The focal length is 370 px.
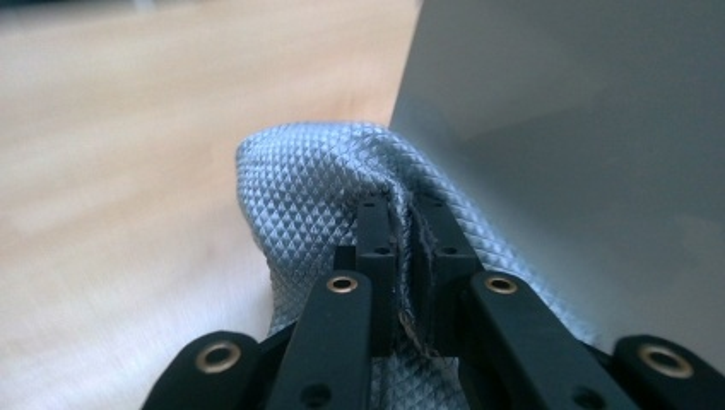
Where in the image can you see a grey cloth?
(327, 195)

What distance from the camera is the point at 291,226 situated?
0.101 metres

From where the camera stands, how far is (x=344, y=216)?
101mm

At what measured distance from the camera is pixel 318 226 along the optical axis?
3.93 inches
